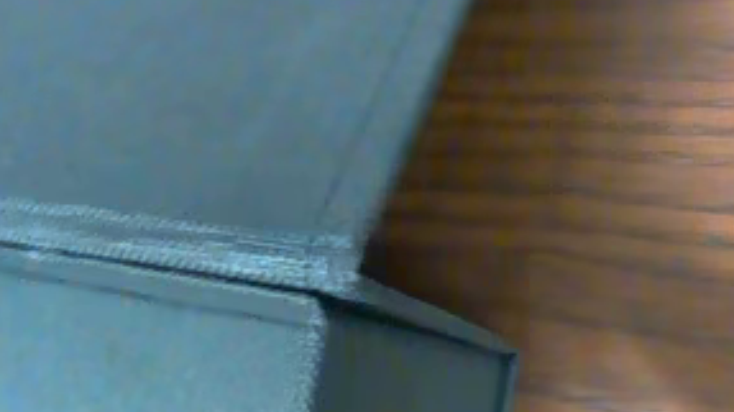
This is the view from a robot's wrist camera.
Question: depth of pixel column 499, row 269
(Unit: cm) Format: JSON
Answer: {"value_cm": 16.3}

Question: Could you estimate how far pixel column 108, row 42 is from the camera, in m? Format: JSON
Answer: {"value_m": 0.125}

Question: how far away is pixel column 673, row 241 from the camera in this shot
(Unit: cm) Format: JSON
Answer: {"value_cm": 15.2}

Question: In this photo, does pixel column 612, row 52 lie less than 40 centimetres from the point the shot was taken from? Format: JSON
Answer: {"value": true}

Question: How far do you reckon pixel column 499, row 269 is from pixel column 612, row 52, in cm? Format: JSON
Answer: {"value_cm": 4.7}

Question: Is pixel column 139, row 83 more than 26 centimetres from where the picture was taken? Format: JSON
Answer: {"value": false}

